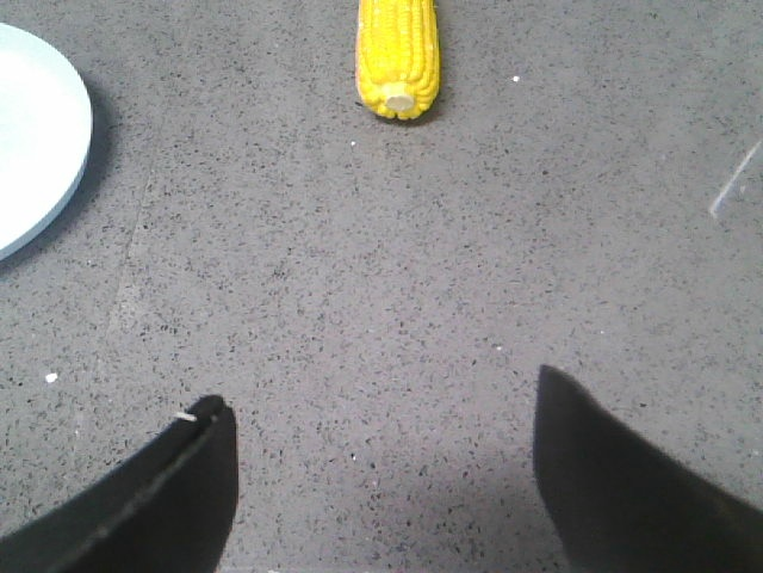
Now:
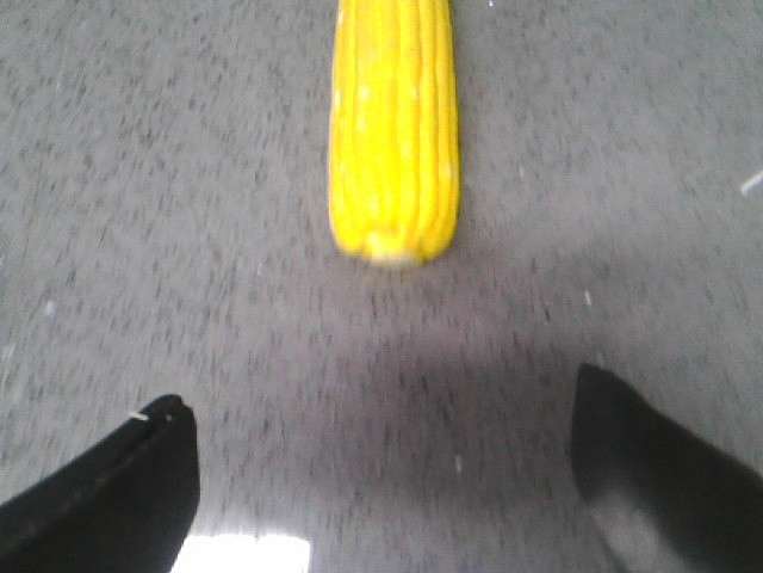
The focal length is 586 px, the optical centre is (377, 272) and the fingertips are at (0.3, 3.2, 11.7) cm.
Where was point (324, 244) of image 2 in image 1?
[354, 118]
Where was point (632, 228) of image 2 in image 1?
[562, 105]
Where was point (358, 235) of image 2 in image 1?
[375, 88]
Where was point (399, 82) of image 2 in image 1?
[399, 4]
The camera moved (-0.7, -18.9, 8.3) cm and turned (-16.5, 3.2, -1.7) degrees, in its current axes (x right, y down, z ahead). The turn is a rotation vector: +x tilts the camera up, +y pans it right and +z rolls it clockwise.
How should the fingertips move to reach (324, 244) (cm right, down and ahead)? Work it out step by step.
In image 1: (354, 118)
Lens distortion: small
Corrected for the turn = (354, 118) rotated by (16.5, -3.2, 1.7) degrees = (324, -86)
Disparity in y = -86 − 244 = -330 px
Pixels from centre = -86 − 272 = -358 px
Depth = (focal length × move down − pixels from centre × move ahead) / disparity = (586 × (-18.9) − (-358) × 8.3) / (-330) = (-11075.4 − (-2971.4)) / (-330) = -8104 / (-330) = 24.6 cm
Right of the camera = (x − centre x) × depth / focal length = (324 − 377) × 24.6 / 586 = -2.2 cm
Down from the camera = (y − centre y) × depth / focal length = (244 − 272) × 24.6 / 586 = -1.2 cm
From the fingertips = (right, down, depth) − fingertips = (-2.2, -1.2, 24.6) − (0.3, 3.2, 11.7) = (-2.5, -4.4, 12.9) cm
Between the fingers? no
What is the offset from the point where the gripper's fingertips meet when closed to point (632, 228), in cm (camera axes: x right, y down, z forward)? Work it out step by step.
In image 1: (562, 105)
Lens distortion: small
Corrected for the turn = (562, 105) rotated by (16.5, -3.2, 1.7) degrees = (557, -89)
Disparity in y = -89 − 228 = -317 px
Pixels from centre = -89 − 272 = -361 px
Depth = (focal length × move down − pixels from centre × move ahead) / disparity = (586 × (-18.9) − (-361) × 8.3) / (-317) = (-11075.4 − (-2996.3)) / (-317) = -8079.1 / (-317) = 25.5 cm
Right of the camera = (x − centre x) × depth / focal length = (632 − 377) × 25.5 / 586 = 11.1 cm
Down from the camera = (y − centre y) × depth / focal length = (228 − 272) × 25.5 / 586 = -1.9 cm
From the fingertips = (right, down, depth) − fingertips = (11.1, -1.9, 25.5) − (0.3, 3.2, 11.7) = (10.8, -5.1, 13.8) cm
Between the fingers? no
